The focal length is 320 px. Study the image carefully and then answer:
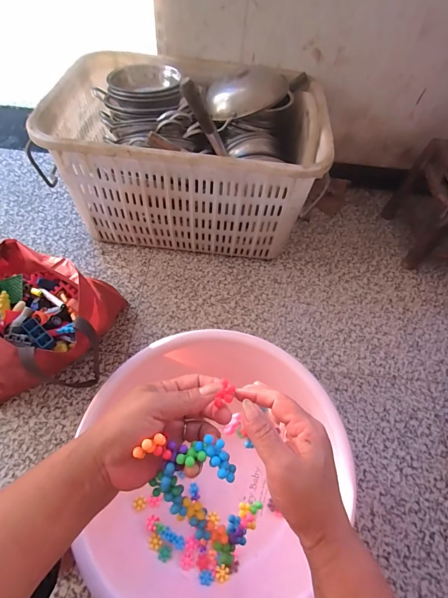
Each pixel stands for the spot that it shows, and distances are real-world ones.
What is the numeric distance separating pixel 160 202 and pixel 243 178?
8.87 inches

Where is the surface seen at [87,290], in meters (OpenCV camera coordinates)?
(-0.266, -0.016, 0.628)

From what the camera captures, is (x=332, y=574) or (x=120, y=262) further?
(x=120, y=262)

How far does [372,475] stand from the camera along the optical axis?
72.0cm

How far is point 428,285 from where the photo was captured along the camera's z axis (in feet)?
3.427

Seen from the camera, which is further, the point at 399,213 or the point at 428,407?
the point at 399,213

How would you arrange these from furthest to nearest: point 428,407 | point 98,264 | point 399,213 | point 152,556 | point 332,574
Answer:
point 399,213 → point 98,264 → point 428,407 → point 152,556 → point 332,574

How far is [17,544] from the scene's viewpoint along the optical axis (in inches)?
8.84

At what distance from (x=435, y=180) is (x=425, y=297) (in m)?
0.358

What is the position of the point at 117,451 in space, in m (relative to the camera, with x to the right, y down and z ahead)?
(-0.082, 0.118, 0.248)

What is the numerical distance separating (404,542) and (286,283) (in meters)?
0.666

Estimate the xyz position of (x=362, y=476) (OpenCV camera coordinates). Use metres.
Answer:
(0.308, 0.396, 0.717)

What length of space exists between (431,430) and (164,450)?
0.786 m

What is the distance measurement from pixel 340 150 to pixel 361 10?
389 millimetres

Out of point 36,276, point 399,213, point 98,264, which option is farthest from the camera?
point 399,213

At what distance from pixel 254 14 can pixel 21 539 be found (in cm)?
118.4

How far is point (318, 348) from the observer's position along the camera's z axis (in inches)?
34.79

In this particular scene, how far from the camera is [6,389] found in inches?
26.53

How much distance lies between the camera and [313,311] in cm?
94.8

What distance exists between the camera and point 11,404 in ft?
2.464

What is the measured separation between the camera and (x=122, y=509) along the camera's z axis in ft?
2.063

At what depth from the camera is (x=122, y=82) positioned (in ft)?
2.952

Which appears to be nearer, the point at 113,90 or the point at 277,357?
the point at 277,357
